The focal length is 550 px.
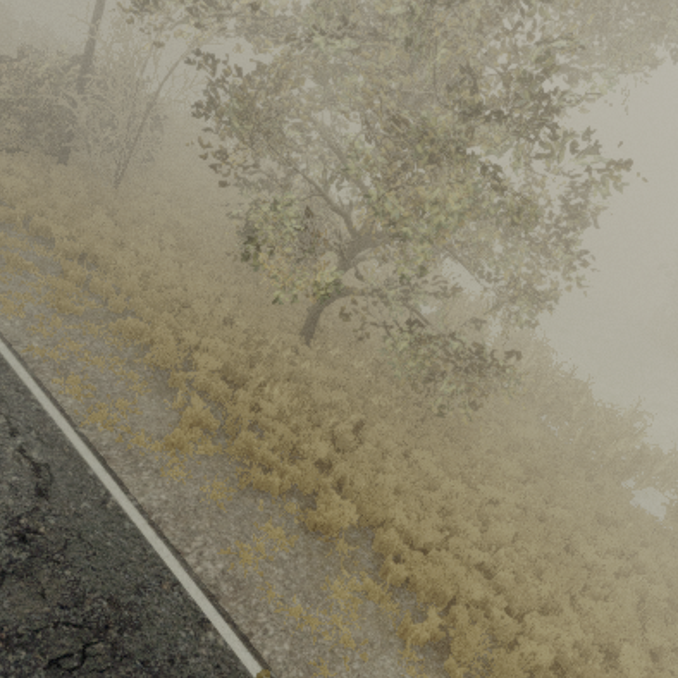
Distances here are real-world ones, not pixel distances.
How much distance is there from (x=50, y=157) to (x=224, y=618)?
18.1 metres

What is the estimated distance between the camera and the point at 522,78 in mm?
7214

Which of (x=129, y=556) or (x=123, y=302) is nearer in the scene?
(x=129, y=556)

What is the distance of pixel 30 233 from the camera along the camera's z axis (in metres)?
14.8

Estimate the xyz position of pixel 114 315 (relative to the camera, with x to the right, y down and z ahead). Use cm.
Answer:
(-511, -49, 1289)

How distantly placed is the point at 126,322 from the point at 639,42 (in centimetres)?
1193

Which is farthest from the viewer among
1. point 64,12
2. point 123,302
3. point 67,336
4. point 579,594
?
point 64,12

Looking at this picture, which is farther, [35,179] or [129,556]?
[35,179]

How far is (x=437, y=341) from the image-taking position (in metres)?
13.5

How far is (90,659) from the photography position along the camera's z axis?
603cm

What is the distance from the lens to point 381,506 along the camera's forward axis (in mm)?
10080

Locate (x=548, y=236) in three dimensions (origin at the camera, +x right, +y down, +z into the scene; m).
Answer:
(4.73, -2.27, 12.33)

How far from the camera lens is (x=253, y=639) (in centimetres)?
716

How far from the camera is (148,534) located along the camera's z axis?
25.8 ft

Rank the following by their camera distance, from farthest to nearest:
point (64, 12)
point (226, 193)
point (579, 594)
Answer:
point (64, 12) > point (226, 193) > point (579, 594)

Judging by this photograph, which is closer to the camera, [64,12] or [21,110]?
[21,110]

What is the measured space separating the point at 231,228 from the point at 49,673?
17364mm

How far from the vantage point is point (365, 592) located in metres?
8.60

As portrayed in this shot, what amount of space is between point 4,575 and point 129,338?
6414 millimetres

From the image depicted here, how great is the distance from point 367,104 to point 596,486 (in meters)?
11.8

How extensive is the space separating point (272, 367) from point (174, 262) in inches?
235

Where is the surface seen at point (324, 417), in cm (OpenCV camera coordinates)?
(-31, 182, 1247)

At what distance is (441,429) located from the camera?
14009mm
